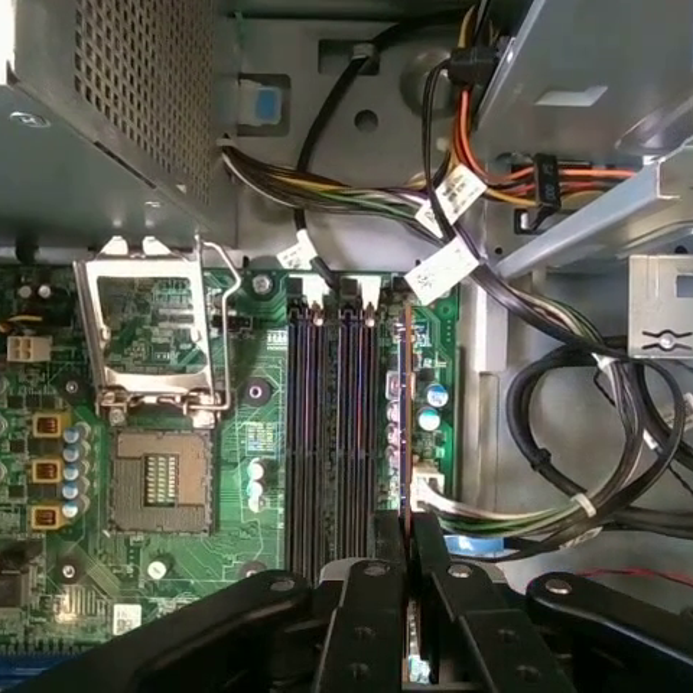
Poking the open CPU socket so it moves away from the image's vertical centre line: left or right side?
right
If the robot shifts sideways to the camera's left, does it go away from or toward the open CPU socket?
toward
